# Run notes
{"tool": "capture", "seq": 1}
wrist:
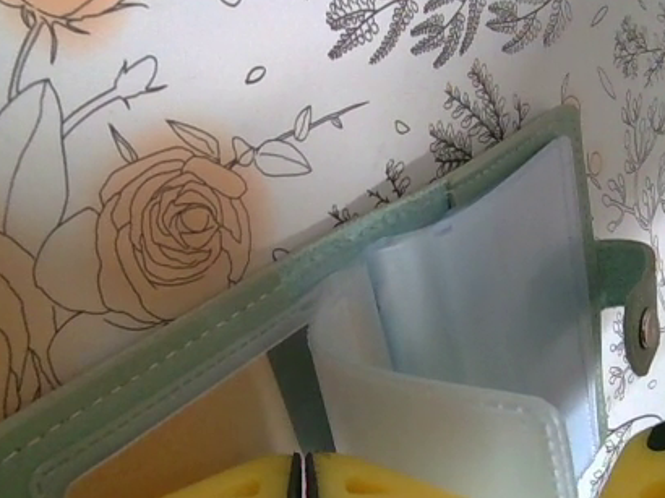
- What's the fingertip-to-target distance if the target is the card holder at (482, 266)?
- about 2.6 in
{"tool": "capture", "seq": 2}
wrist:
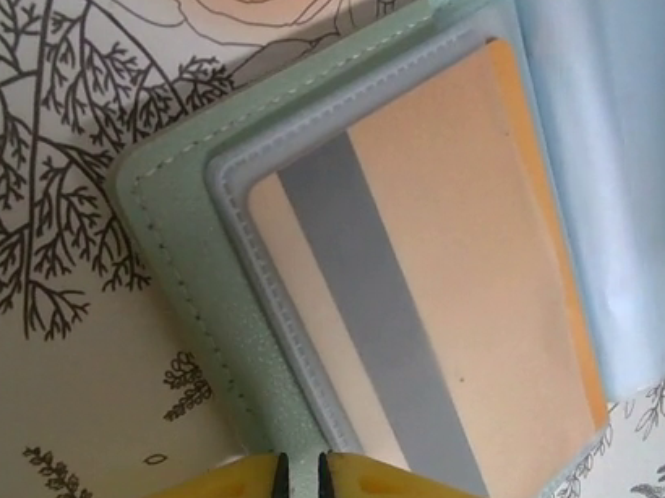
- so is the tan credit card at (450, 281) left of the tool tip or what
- nope
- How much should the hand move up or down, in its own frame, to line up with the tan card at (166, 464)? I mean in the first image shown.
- up 0.2 in
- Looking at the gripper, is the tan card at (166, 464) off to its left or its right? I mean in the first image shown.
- left
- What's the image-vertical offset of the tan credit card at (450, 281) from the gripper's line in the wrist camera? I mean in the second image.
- up 0.8 in
